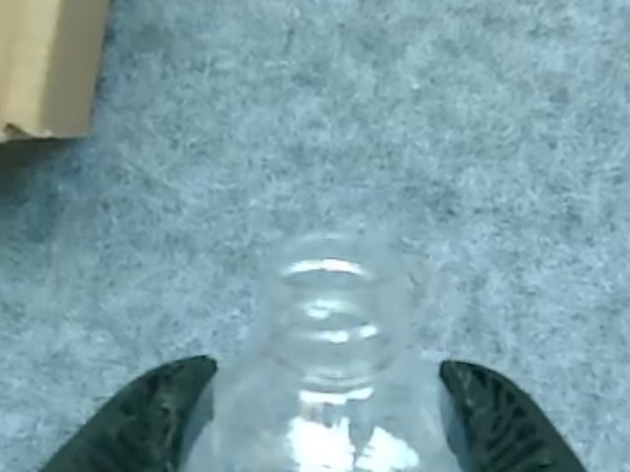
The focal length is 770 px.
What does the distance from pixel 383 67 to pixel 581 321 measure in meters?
0.074

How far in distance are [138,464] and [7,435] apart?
0.294ft

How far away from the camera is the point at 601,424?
181mm

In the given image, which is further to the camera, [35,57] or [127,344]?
[127,344]

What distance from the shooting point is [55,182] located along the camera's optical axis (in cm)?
16.9

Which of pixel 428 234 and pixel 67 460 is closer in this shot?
pixel 67 460

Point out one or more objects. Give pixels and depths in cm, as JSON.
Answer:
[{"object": "cardboard box", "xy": [59, 11], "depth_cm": 12.6}]

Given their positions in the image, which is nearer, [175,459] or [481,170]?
[175,459]

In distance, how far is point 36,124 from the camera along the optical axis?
126 mm

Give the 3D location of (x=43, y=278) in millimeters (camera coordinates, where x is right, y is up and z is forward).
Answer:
(-59, -9, 172)

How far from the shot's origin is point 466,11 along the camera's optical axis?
0.554ft

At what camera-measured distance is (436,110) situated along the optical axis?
171 millimetres

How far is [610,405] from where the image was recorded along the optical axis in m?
0.180

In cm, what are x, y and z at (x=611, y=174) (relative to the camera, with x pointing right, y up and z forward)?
(6.8, 1.4, 17.4)

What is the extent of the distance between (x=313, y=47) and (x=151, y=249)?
0.057 m

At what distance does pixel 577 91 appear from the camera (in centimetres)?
17.2

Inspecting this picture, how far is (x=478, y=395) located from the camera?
11.4 centimetres

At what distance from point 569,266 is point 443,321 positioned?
0.032m
